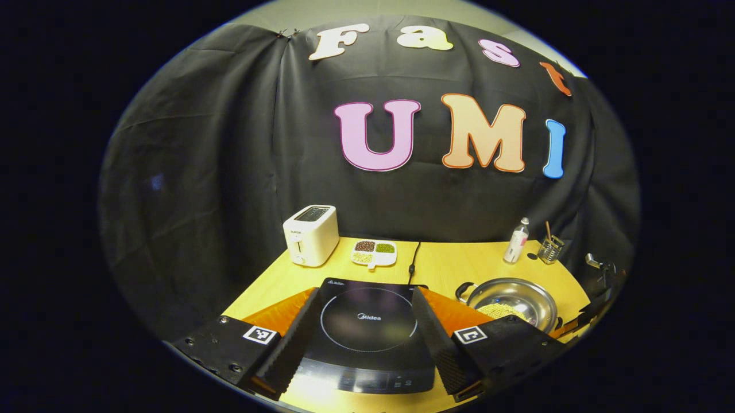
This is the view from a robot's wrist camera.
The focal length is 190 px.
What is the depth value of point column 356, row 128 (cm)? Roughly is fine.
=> 61
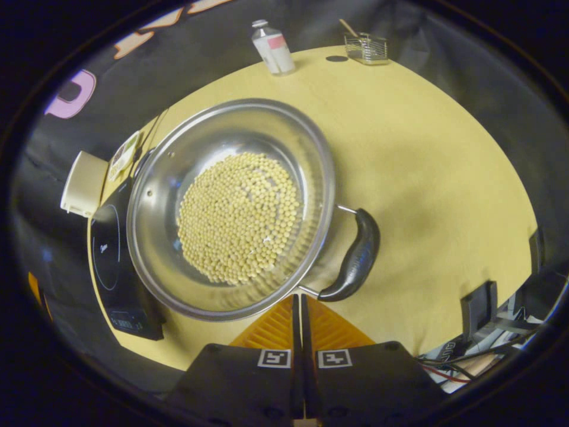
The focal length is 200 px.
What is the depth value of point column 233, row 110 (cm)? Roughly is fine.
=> 22
